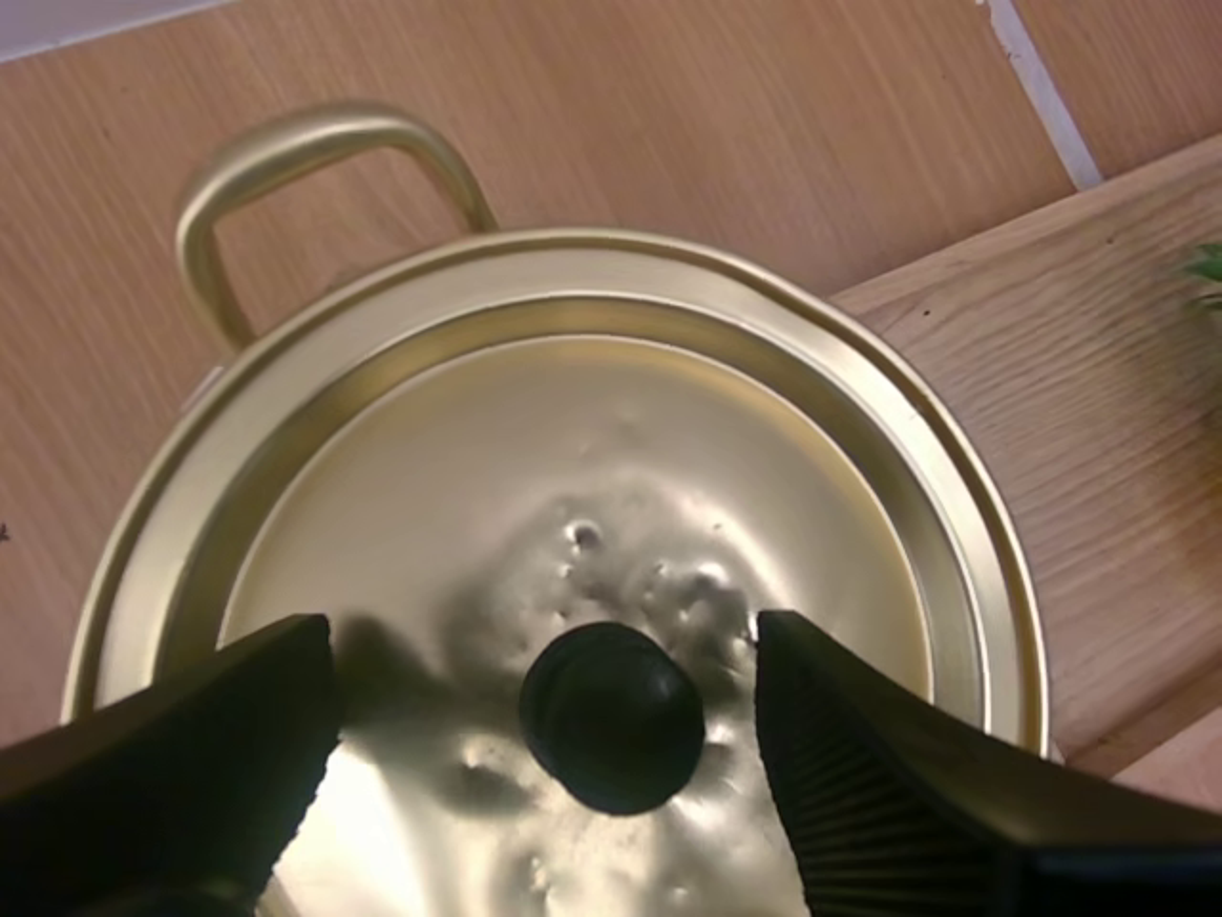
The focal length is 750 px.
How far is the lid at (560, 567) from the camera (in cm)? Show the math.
Physical span ≈ 16.7 cm
Edge pixels: (154, 468), (1044, 686)
Span in pixels = sqrt((1044 - 154)^2 + (686 - 468)^2) = 916 px
Depth = focal length * physical span / span in pixels = 750 * 16.7 / 916 = 13.7 cm
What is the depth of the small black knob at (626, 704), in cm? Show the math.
Physical span ≈ 2.3 cm
Edge pixels: (555, 776), (671, 660)
Span in pixels = sqrt((671 - 555)^2 + (776 - 660)^2) = 164 px
Depth = focal length * physical span / span in pixels = 750 * 2.3 / 164 = 10.5 cm
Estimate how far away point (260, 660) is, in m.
0.094
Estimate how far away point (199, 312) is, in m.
0.197
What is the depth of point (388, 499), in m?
0.134
